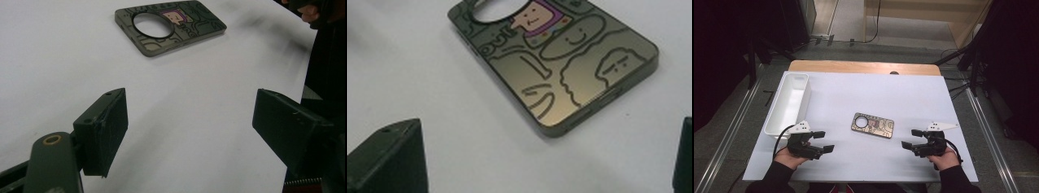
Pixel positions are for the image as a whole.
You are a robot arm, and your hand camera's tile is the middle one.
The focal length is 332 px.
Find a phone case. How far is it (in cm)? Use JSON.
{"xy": [555, 43], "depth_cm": 20.5}
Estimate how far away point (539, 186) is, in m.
0.16
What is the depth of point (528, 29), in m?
0.22
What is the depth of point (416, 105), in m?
0.23
